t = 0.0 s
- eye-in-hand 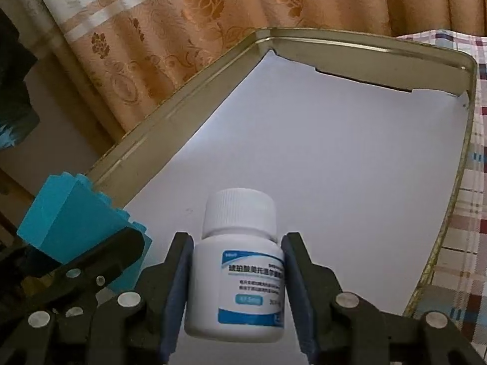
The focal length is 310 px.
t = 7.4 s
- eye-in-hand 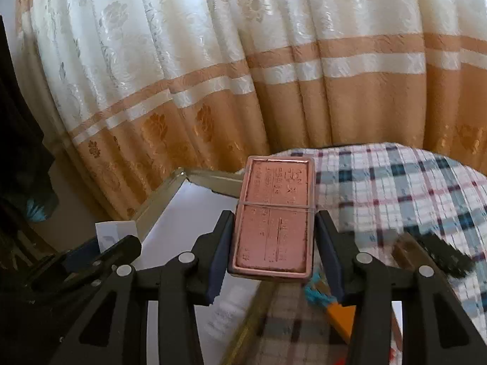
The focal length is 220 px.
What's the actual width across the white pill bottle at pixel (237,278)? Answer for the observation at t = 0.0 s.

32 millimeters

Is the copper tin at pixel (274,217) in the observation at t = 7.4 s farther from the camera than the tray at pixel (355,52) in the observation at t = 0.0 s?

no

